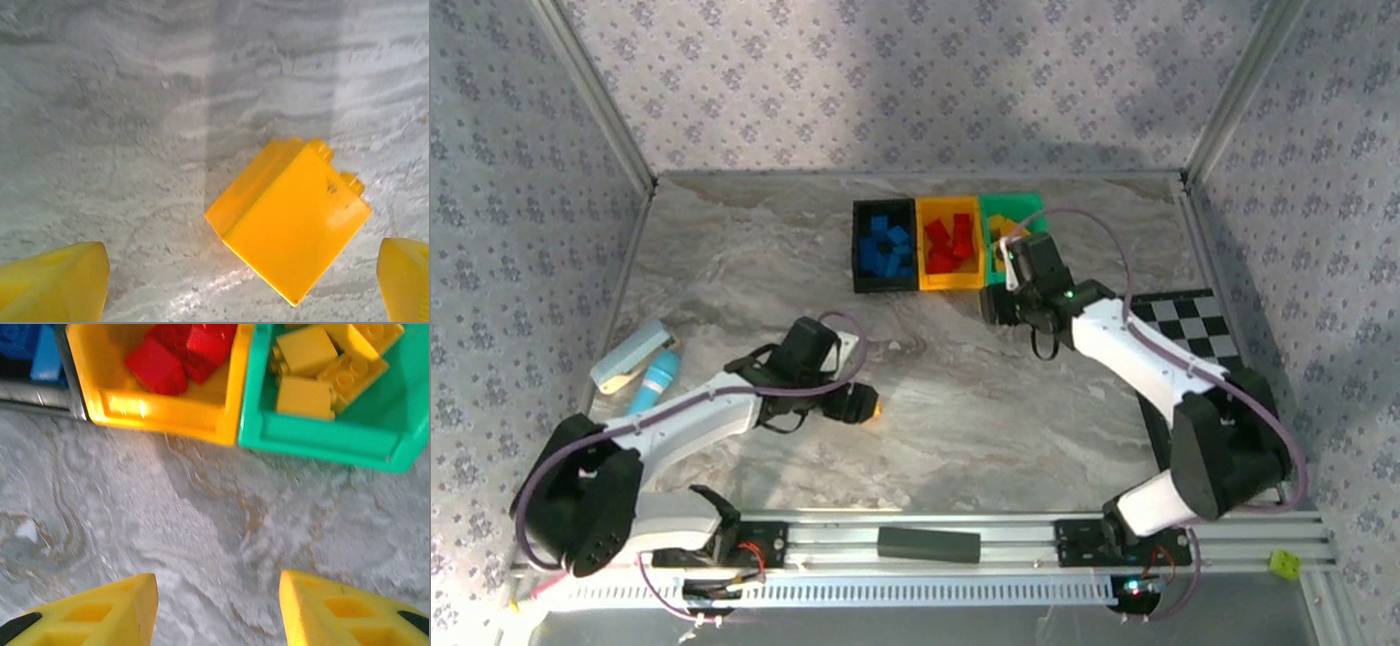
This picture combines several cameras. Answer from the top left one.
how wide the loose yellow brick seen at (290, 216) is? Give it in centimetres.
4.2 centimetres
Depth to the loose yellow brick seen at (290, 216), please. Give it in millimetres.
104 millimetres
